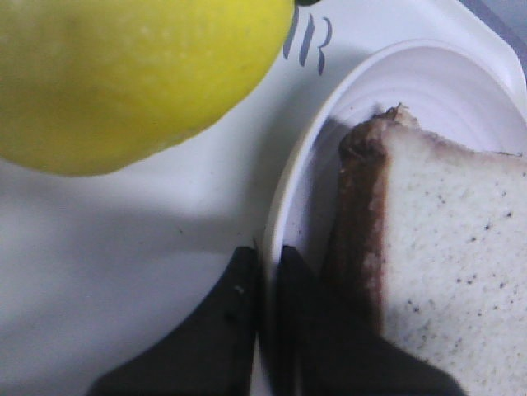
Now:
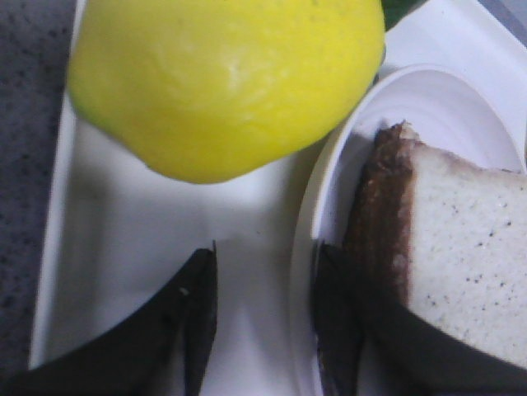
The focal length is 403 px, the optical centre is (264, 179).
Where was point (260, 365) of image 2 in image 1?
hidden
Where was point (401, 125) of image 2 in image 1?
moved
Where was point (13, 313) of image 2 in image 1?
out of view
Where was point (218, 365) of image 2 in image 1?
hidden
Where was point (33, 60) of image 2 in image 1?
out of view
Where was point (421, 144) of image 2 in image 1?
[397, 125]
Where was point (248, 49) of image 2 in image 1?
out of view
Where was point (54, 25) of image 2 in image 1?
out of view
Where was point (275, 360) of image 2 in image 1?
hidden
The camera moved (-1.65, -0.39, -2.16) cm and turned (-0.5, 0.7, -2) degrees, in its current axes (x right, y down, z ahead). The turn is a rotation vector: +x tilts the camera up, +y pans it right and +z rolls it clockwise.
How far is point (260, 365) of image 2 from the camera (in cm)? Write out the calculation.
Same point in image 1: hidden, so can't triangulate
Depth by eye ≈ 14.8 cm
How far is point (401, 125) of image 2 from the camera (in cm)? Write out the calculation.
Same point in image 1: it moved, so can't triangulate
Depth by eye ≈ 14.9 cm
